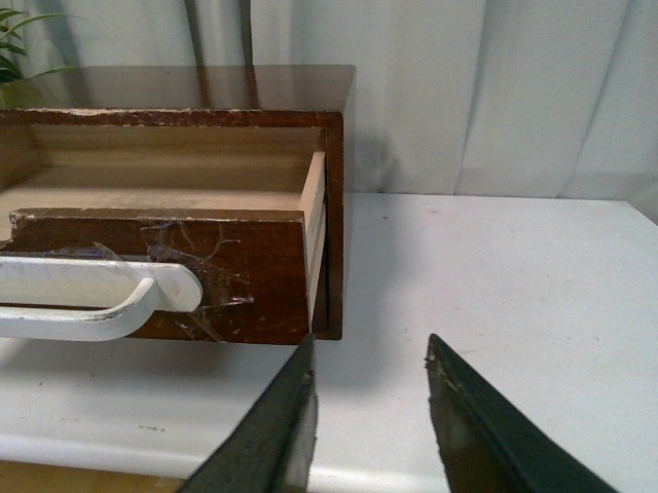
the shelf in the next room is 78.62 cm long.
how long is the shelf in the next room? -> 78.62 cm
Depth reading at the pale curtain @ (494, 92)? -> About 54.5 cm.
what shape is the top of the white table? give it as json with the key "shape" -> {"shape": "rectangular"}
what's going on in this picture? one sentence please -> a dark brown wooden box with an open drawer and a taped-on white handle sits on a white table in front of pale curtains, with two dark gripper fingers in the foreground.
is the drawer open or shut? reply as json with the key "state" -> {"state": "open"}
